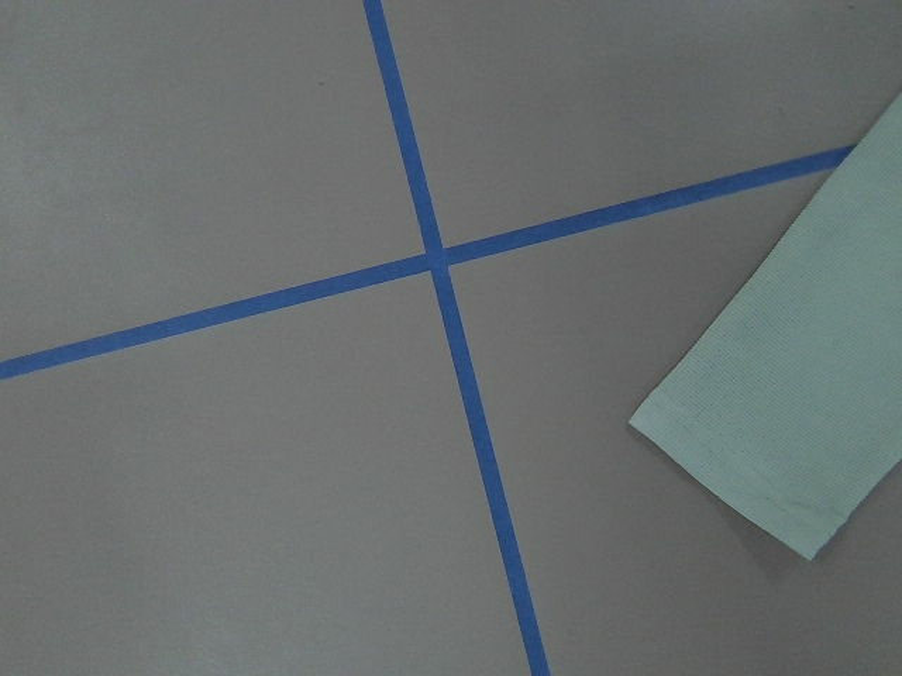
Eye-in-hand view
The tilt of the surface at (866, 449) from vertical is 88°.
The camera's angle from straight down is 3°.
